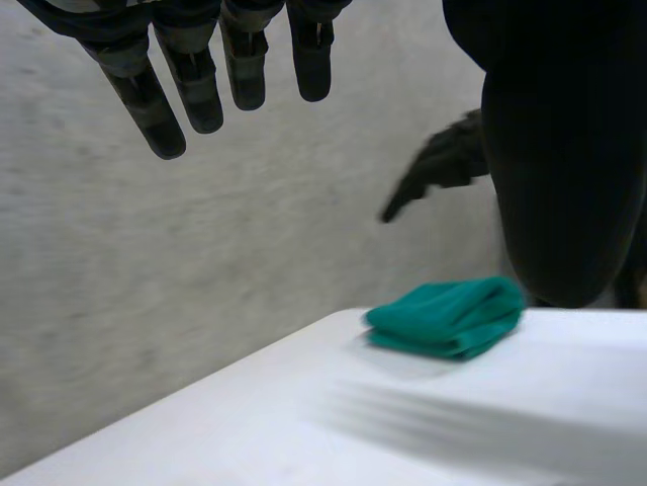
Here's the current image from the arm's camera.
What's the straight distance from point (295, 186) over to the folded green cloth seen at (445, 315)?
47.6cm
Determine whether point (445, 92) is positioned at a distance of less than 100cm from the camera. Reply YES or NO.
NO
depth of point (295, 186)
86.9cm
Can you tell if the folded green cloth seen at (445, 315) is closer to the camera than point (427, 135)? Reply YES or NO.
YES
